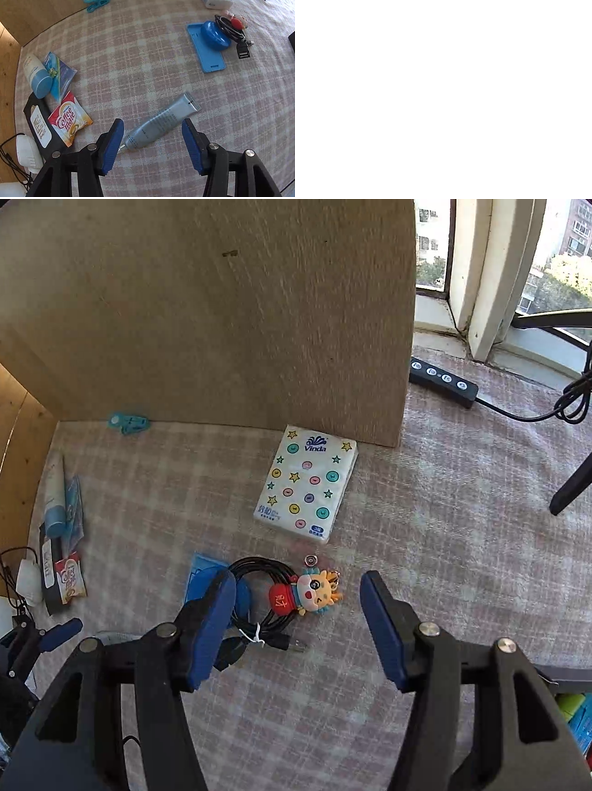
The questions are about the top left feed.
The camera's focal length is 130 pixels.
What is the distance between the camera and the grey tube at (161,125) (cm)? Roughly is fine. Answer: 13 cm
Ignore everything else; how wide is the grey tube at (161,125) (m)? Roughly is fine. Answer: 0.02 m
